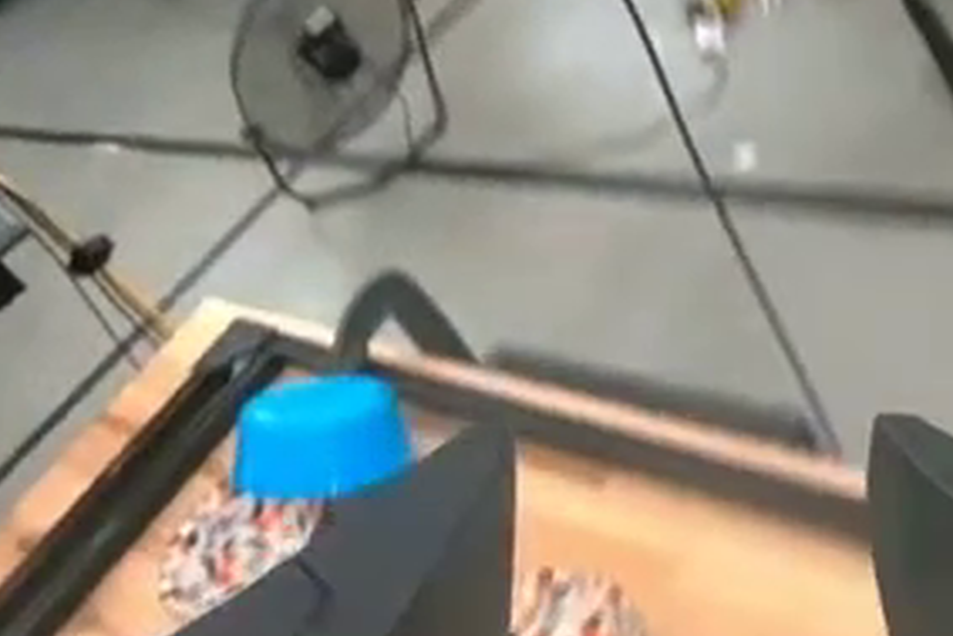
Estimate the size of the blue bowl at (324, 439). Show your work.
Real size ~ 10.7 cm
Opposite edges: (237, 439), (409, 439)
Apparent size = 409 - 237 = 172 px
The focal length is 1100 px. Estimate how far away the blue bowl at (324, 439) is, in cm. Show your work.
Distance from the camera = focal length * real size / apparent size = 1100 * 10.7 / 172 = 68.4 cm
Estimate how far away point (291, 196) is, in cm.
310.1
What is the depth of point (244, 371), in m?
0.87
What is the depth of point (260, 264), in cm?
290.6
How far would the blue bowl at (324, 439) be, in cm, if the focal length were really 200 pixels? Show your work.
Distance from the camera = focal length * real size / apparent size = 200 * 10.7 / 172 = 12.4 cm
